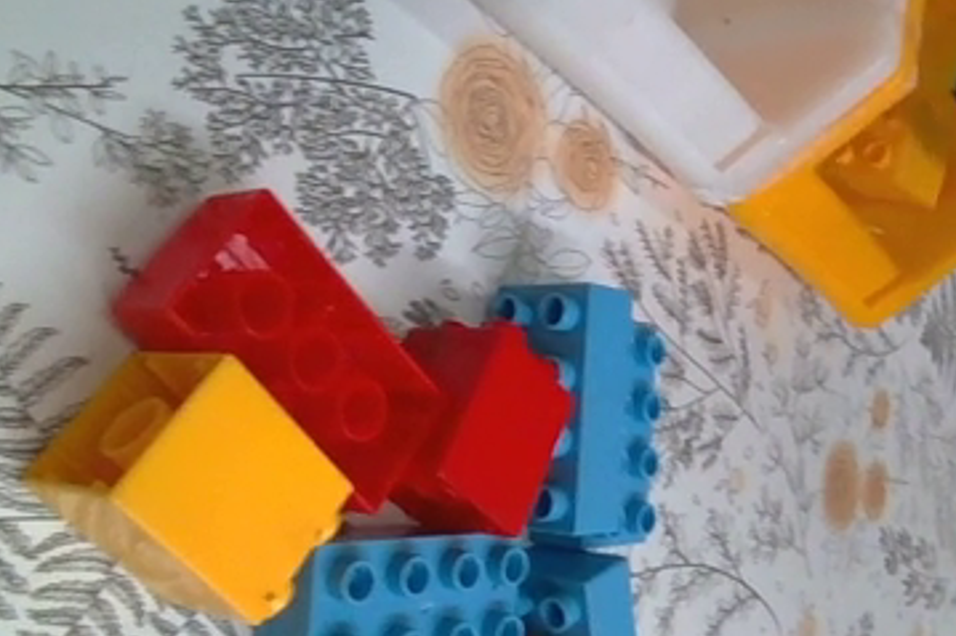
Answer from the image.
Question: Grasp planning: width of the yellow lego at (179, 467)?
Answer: ~0.049 m

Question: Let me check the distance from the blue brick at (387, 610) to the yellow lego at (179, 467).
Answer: ~0.068 m

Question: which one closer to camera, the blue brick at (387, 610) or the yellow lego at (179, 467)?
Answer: the yellow lego

